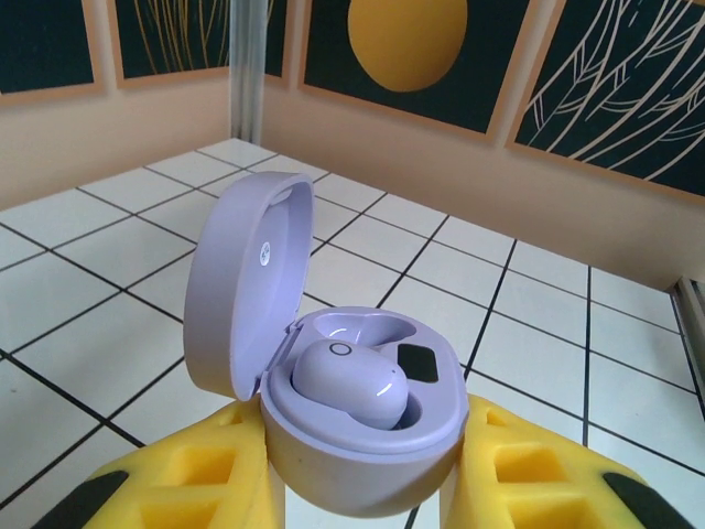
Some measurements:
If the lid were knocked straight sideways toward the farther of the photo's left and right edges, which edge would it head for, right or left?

Right.

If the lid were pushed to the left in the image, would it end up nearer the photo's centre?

No.

